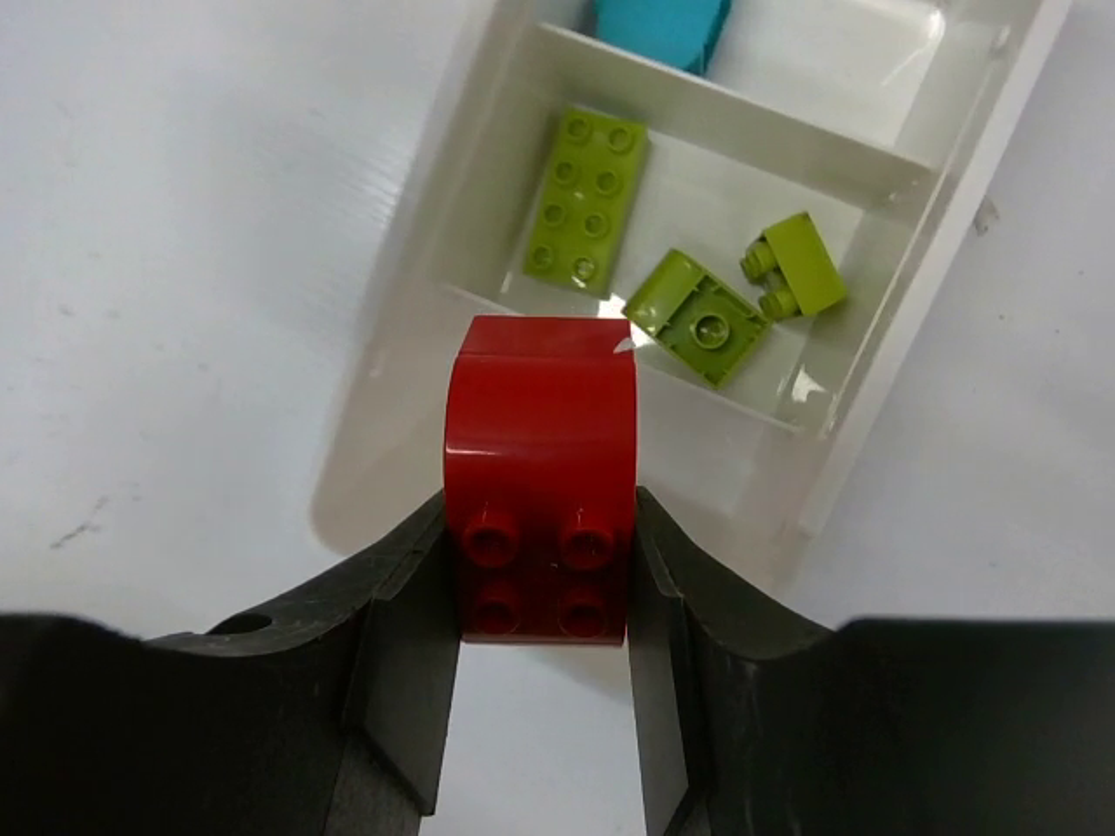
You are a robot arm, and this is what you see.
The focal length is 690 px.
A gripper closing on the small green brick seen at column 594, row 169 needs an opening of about 0.03 m.
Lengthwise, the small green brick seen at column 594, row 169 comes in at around 0.06 m.
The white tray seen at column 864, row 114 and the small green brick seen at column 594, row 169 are 0.11 m apart.
